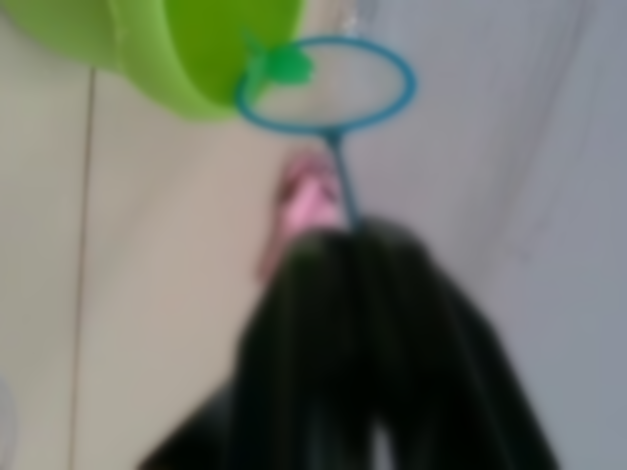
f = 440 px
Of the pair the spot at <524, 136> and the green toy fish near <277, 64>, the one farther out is the spot at <524, 136>.
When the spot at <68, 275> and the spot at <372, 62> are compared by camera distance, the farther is the spot at <68, 275>.
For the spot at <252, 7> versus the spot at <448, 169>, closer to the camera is the spot at <252, 7>.
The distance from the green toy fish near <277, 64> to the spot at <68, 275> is 183 millimetres.
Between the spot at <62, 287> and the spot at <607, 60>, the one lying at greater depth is the spot at <607, 60>.
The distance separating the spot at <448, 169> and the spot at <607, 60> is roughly 237 millimetres.
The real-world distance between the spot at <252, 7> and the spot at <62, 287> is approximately 197 millimetres.
